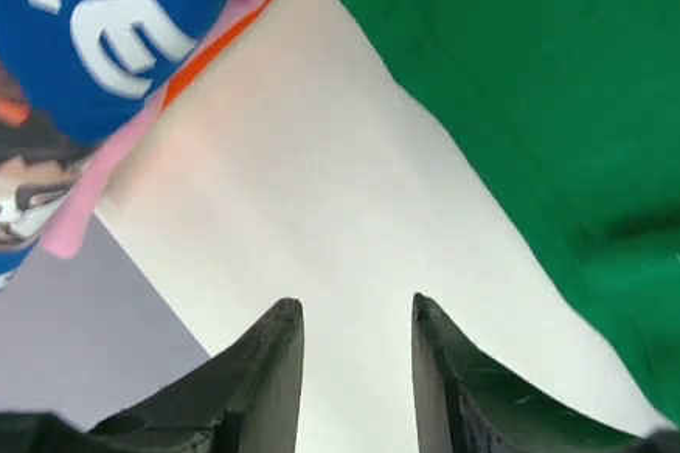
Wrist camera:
<question>How far to the left or right of where the gripper is pointing is the blue cloth at x=79, y=2?
[A] left 6.2 cm [B] right 6.2 cm</question>
<answer>[A] left 6.2 cm</answer>
<question>how much further forward from the jaw tips to the blue cloth at x=79, y=2
[A] 4.5 cm [B] 2.4 cm</question>
<answer>[A] 4.5 cm</answer>
